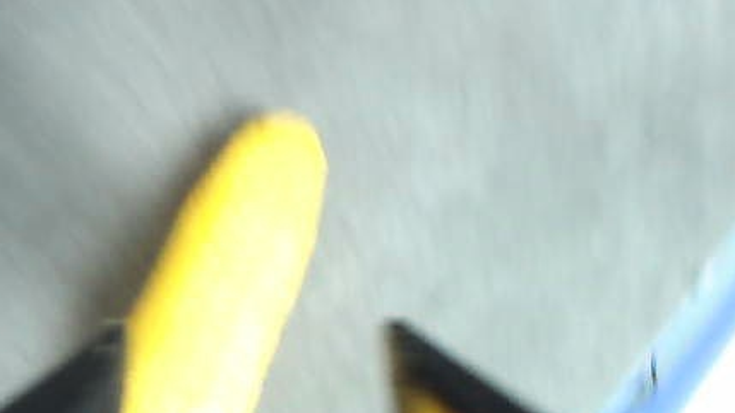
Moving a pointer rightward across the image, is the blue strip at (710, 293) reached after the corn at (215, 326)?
yes
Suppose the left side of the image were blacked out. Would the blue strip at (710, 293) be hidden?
no
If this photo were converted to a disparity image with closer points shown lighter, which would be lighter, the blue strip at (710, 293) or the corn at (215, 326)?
the corn
